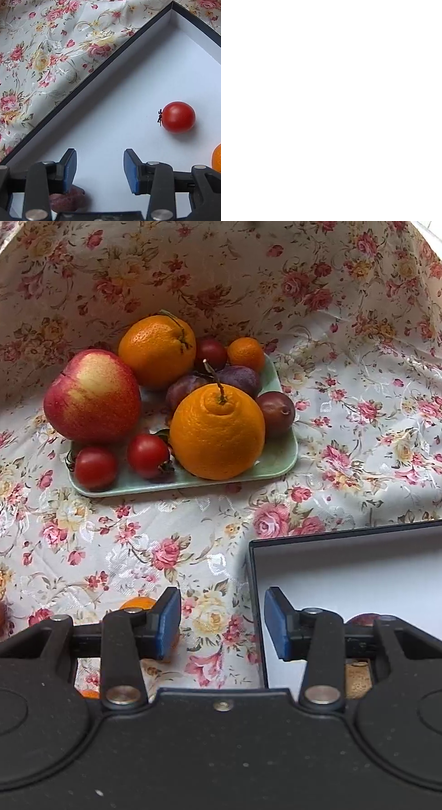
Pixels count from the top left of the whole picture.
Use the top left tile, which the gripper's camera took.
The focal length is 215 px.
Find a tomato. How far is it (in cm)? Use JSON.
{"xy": [178, 117], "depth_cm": 20.4}
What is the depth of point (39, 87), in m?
0.258
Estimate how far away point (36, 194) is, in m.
0.067
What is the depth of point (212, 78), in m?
0.232
